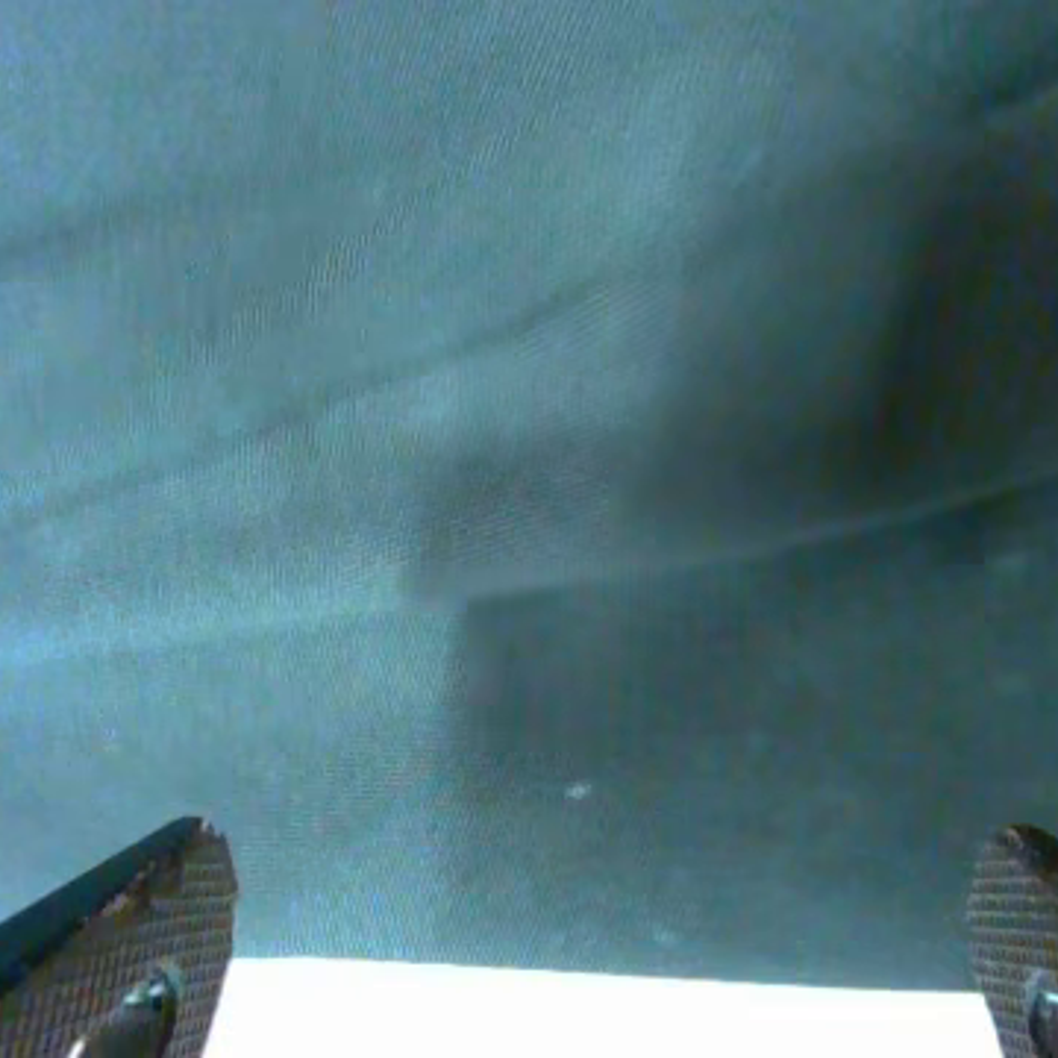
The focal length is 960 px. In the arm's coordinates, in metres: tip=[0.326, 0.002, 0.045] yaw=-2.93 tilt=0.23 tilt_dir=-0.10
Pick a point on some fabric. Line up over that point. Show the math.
Fabric: at (624, 456)
Going straight down, the gripper lands at: (677, 632)
Gap right in the picture: about -0.009 m
Gap up in the picture: about 0.026 m
Picture right, in the arm's axes = (cos(yaw), sin(yaw)) = (cos(-2.93), sin(-2.93)) = (-0.978, -0.210)
Picture up, in the arm's axes = (-sin(yaw), cos(yaw)) = (0.210, -0.978)
Move = gap right * picture right + gap up * picture up = -0.009 * (-0.978, -0.210) + 0.026 * (0.210, -0.978) = (0.014, -0.024) m
Goal = tip + move = (0.326, 0.002) + (0.014, -0.024) = (0.340, -0.022) m
Distance to move = sqrt(0.014^2 + (-0.024)^2) = 0.028 m
Lined up to begin with (within 0.02 m)? 0.028 >= 0.02, so no
